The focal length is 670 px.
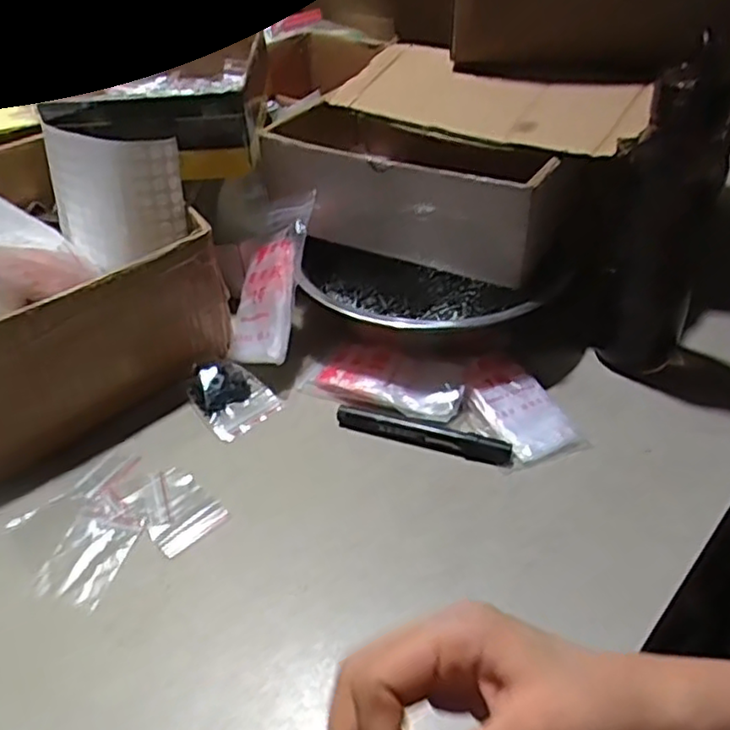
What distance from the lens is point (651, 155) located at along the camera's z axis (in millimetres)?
502

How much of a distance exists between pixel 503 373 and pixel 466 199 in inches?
5.55

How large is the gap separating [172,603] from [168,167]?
13.40 inches

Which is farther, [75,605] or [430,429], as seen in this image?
[430,429]

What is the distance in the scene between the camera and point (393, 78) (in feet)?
2.22

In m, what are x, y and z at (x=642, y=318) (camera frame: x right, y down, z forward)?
(0.237, -0.039, 0.576)

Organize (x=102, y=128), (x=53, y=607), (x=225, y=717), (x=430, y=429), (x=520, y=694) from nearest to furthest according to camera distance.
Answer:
(x=520, y=694) < (x=225, y=717) < (x=53, y=607) < (x=430, y=429) < (x=102, y=128)

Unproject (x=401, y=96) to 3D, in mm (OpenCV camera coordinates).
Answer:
(36, -259, 650)

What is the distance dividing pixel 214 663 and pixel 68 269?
1.076 ft

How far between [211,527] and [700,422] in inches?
14.50

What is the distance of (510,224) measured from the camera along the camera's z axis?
20.52 inches

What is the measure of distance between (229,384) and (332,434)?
0.11m

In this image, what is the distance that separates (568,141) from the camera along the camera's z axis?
542 millimetres

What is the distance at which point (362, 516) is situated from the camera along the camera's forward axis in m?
0.46

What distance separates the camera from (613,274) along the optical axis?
56.1 centimetres

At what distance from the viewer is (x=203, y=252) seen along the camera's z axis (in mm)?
537

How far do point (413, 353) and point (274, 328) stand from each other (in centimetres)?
11.8

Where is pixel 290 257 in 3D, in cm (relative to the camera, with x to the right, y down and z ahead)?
(-6.4, -9.2, 57.8)

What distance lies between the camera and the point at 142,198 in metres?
0.55

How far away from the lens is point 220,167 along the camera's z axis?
26.95 inches

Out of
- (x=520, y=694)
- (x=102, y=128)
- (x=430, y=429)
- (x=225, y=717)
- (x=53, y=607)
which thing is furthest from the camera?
(x=102, y=128)
